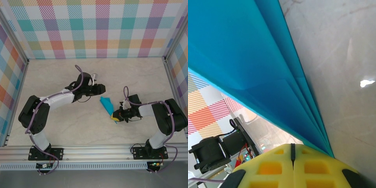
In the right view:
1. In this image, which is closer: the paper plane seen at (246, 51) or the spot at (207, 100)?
The paper plane seen at (246, 51).
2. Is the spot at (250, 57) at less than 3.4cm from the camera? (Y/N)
N.
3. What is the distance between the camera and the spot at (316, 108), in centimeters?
6.4cm.
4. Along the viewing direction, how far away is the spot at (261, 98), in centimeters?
7.6cm.
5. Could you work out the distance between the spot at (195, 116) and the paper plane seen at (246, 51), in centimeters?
75.3cm.
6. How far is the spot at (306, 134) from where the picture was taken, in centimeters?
7.4cm.
